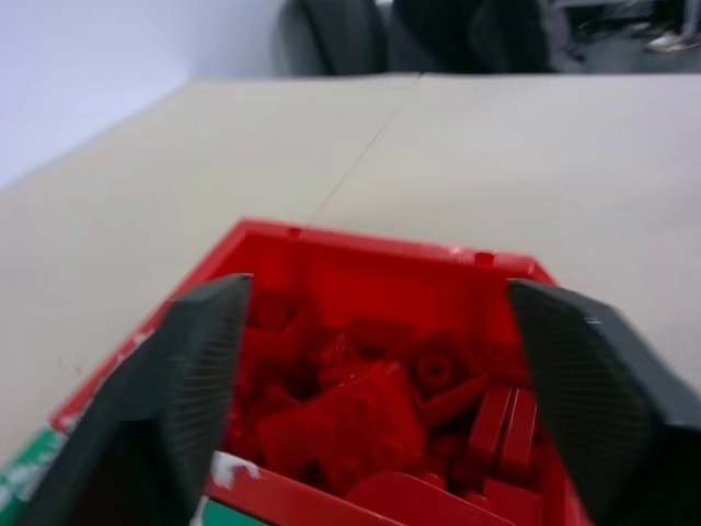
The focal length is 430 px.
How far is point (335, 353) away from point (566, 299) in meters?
0.14

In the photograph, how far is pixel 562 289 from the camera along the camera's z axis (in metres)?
0.09

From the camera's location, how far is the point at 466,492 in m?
0.16

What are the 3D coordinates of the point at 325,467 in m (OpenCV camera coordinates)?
(-0.009, 0.077, 0.163)

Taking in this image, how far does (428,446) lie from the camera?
0.557ft

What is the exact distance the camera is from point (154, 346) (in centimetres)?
6.7

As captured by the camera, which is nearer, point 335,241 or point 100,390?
point 100,390

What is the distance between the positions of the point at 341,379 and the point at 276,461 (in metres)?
0.04

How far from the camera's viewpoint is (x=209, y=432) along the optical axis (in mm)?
72

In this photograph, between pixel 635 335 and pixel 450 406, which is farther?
pixel 450 406

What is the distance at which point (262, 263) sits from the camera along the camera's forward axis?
0.23 meters

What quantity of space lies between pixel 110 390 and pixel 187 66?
751 mm

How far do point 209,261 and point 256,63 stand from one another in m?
0.71

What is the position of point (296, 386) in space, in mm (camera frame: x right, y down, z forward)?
(-26, 59, 208)

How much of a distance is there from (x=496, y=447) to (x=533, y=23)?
83.9 centimetres

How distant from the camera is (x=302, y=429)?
171mm

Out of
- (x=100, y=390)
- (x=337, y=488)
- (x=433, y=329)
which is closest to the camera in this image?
(x=100, y=390)

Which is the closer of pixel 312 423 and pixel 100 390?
pixel 100 390

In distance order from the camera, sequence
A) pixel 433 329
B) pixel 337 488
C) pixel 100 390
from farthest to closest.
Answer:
pixel 433 329 > pixel 337 488 > pixel 100 390

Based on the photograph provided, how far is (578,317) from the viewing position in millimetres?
74

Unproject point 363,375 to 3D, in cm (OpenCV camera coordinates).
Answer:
(0.6, 4.6, 18.0)

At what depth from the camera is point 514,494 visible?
0.15m
